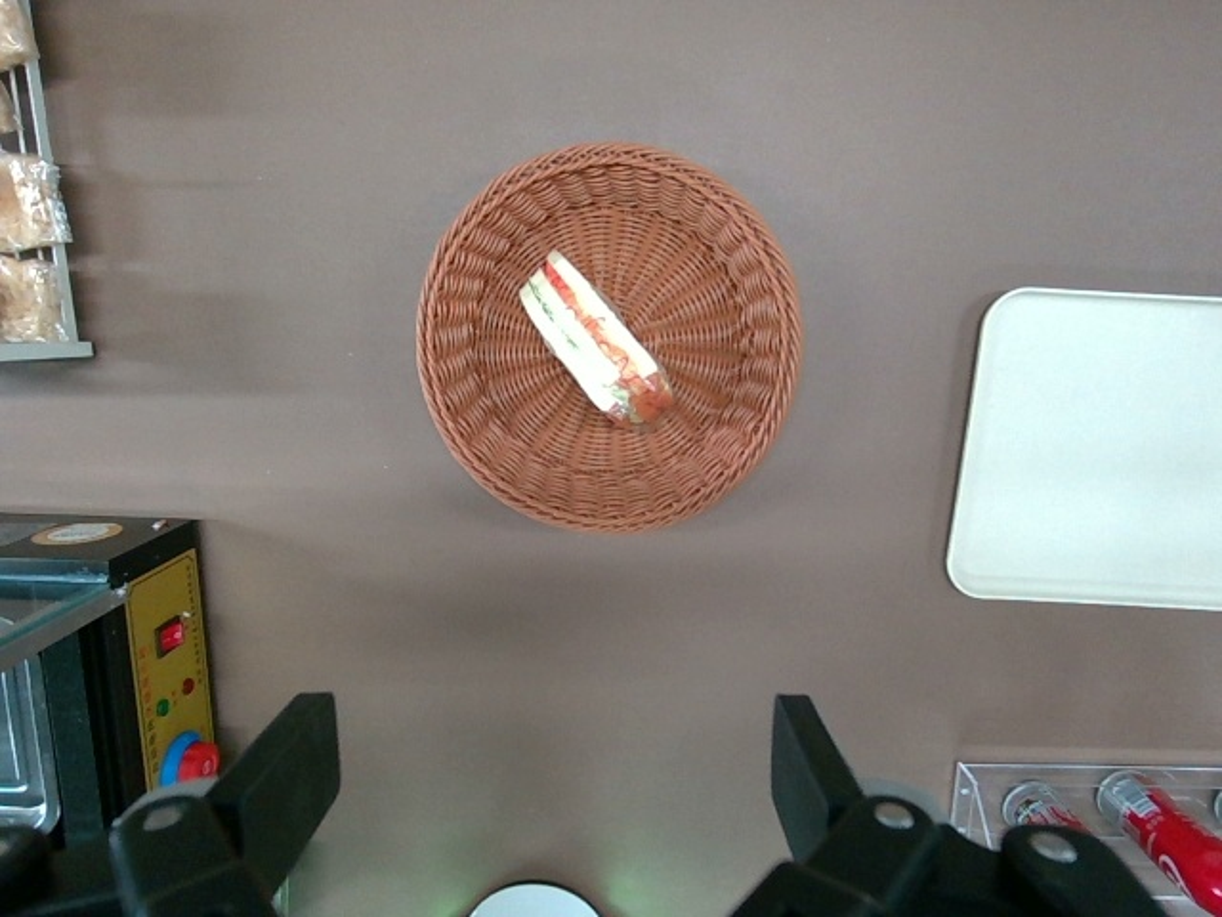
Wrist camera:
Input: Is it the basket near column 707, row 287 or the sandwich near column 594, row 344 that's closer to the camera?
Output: sandwich
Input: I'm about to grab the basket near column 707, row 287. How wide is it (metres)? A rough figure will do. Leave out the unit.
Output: 0.29
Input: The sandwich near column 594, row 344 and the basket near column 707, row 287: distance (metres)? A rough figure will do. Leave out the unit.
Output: 0.13
